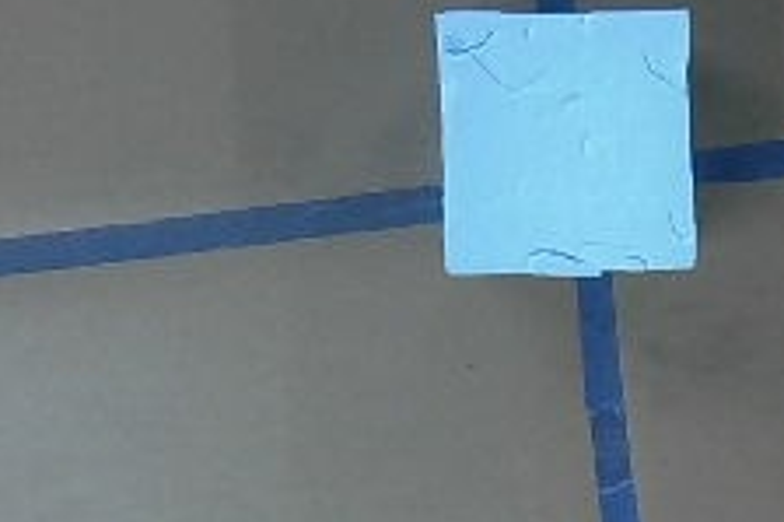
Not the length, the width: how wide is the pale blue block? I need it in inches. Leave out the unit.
2.2
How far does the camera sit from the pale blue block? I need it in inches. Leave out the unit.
14.9
